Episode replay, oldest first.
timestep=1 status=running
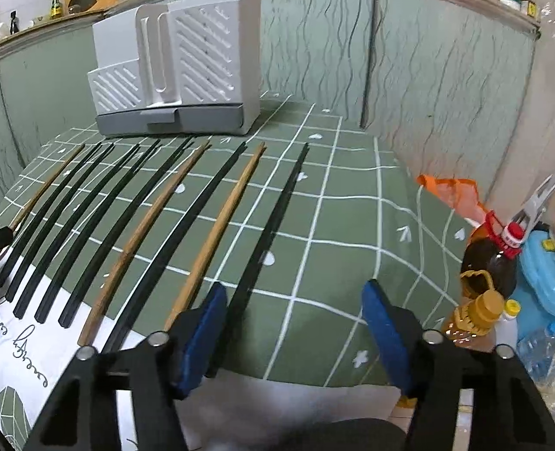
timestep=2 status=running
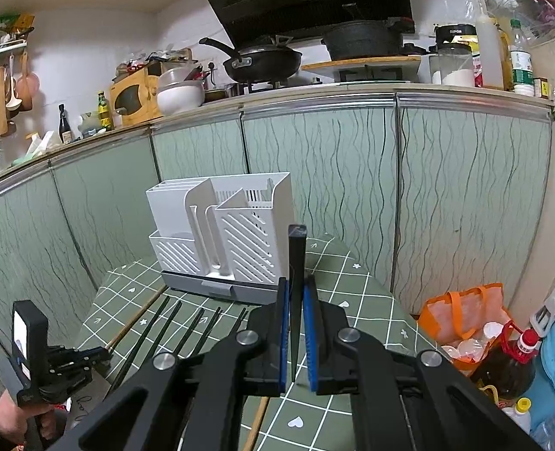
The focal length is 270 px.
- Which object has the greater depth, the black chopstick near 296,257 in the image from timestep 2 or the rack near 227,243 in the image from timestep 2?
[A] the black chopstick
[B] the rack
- B
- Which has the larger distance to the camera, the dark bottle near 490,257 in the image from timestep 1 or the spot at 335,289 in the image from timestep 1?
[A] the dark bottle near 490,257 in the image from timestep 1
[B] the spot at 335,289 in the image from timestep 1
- A
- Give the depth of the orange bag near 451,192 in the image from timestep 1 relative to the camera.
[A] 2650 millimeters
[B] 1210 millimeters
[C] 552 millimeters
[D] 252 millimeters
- C
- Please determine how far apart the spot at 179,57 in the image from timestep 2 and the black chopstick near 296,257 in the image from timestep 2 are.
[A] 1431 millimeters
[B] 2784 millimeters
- A
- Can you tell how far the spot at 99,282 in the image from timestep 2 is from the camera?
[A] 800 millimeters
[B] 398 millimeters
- A
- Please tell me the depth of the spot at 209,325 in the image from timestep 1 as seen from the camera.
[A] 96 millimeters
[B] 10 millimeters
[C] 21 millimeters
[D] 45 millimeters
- A
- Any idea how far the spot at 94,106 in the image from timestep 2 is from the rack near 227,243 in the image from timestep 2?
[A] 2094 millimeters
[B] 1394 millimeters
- B
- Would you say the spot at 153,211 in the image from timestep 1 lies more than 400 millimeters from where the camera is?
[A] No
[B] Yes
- A
